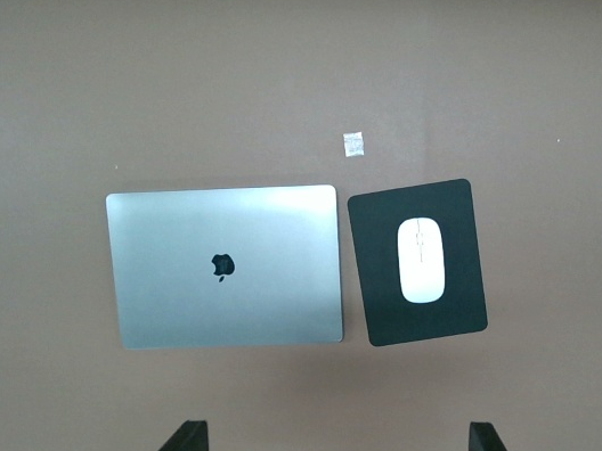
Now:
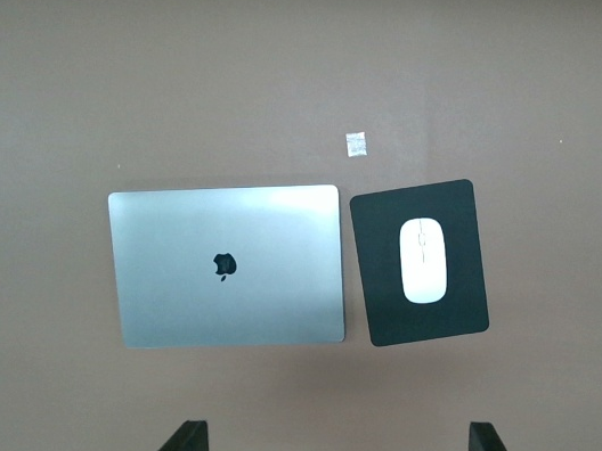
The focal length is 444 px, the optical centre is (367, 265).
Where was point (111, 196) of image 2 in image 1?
[109, 197]
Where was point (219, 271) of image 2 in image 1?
[217, 272]
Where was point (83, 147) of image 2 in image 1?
[81, 149]
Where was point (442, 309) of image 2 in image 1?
[440, 308]
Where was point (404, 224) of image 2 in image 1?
[401, 224]
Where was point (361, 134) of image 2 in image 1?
[359, 134]
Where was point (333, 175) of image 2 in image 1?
[331, 175]
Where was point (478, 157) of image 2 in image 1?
[475, 156]
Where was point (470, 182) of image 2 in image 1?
[467, 182]
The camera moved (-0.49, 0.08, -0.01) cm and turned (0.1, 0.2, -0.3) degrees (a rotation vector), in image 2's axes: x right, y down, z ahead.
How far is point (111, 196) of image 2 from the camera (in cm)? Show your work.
In image 1: (109, 197)
Lens distortion: small
With the camera's turn undone = (109, 197) rotated by (-0.1, -0.2, 0.3) degrees = (107, 196)
Shift in x = 107 - 111 = -4 px, too small to triangulate
Depth by eye ~ 57.9 cm
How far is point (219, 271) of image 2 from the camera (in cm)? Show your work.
In image 1: (217, 272)
Lens distortion: small
With the camera's turn undone = (217, 272) rotated by (-0.1, -0.2, 0.3) degrees = (215, 272)
Shift in x = 215 - 219 = -4 px, too small to triangulate
Depth by eye ~ 58.8 cm
